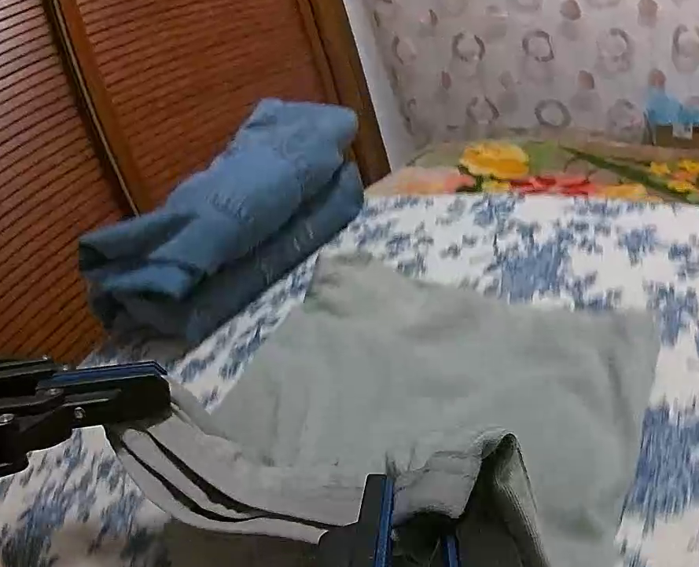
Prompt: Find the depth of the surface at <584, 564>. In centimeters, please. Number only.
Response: 14.1

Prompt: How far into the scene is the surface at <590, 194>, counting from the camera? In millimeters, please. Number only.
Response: 1050

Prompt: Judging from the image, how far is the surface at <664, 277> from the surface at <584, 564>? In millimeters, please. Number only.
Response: 215

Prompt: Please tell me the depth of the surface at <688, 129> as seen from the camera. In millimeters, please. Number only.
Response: 1446

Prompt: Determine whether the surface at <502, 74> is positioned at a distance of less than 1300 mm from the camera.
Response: no

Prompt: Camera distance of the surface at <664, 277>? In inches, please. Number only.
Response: 11.0

